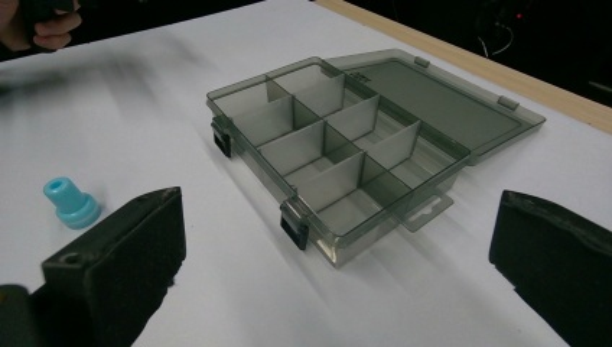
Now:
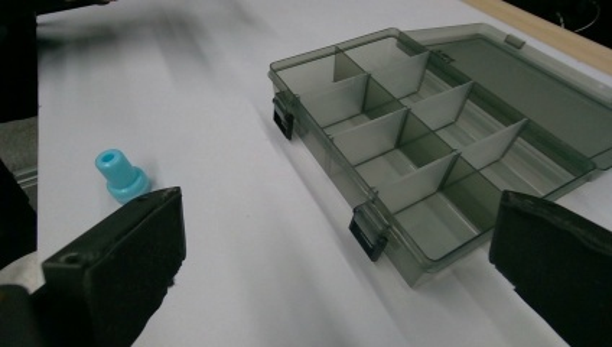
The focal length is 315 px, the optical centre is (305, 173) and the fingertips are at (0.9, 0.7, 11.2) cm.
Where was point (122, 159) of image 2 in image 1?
[70, 185]
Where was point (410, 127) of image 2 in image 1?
[330, 137]
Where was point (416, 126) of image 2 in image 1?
[334, 135]
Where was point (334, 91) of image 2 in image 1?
[263, 112]
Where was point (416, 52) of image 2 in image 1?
[334, 75]
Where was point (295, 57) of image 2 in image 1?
[229, 86]
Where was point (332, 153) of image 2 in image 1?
[261, 163]
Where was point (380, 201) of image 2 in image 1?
[297, 196]
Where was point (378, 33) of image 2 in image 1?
[303, 62]
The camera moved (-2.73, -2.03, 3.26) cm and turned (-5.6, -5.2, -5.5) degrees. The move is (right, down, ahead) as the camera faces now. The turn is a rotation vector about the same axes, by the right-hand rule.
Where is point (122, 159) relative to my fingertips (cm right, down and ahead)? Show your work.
Same point in image 1: (70, 185)
Lens distortion: small
Corrected for the turn = (70, 185) rotated by (5.6, 5.2, 5.5) degrees = (112, 134)
Shift in y = 134 − 159 = -25 px
Pixels from centre = 134 − 173 = -39 px
Depth = (focal length × move down − pixels from centre × move ahead) ÷ shift = (315 × (-2.03) − (-39) × 3.26) ÷ (-25) = (-639.45 − (-127.14)) ÷ (-25) = -512.31 ÷ (-25) = 20.5 cm
Right of the camera = (x − centre x) × depth ÷ focal length = (122 − 305) × 20.5 ÷ 315 = -11.9 cm
Down from the camera = (y − centre y) × depth ÷ focal length = (159 − 173) × 20.5 ÷ 315 = -0.9 cm
Offset = (right, down, depth) − fingertips = (-11.9, -0.9, 20.5) − (0.9, 0.7, 11.2) = (-12.8, -1.6, 9.3) cm
Would closing now pinch that exact spot? no
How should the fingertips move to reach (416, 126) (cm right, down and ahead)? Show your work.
Same point in image 1: (334, 135)
Lens distortion: small
Corrected for the turn = (334, 135) rotated by (5.6, 5.2, 5.5) degrees = (369, 107)
Shift in x = 369 − 416 = -47 px
Pixels from centre = 369 − 305 = 64 px
Depth = (focal length × move right − pixels from centre × move ahead) ÷ shift = (315 × (-2.73) − 64 × 3.26) ÷ (-47) = (-859.95 − 208.64) ÷ (-47) = -1068.59 ÷ (-47) = 22.7 cm
Right of the camera = (x − centre x) × depth ÷ focal length = (416 − 305) × 22.7 ÷ 315 = 8.0 cm
Down from the camera = (y − centre y) × depth ÷ focal length = (126 − 173) × 22.7 ÷ 315 = -3.4 cm
Offset = (right, down, depth) − fingertips = (8.0, -3.4, 22.7) − (0.9, 0.7, 11.2) = (7.1, -4.1, 11.5) cm
Would closing now pinch that exact spot? no
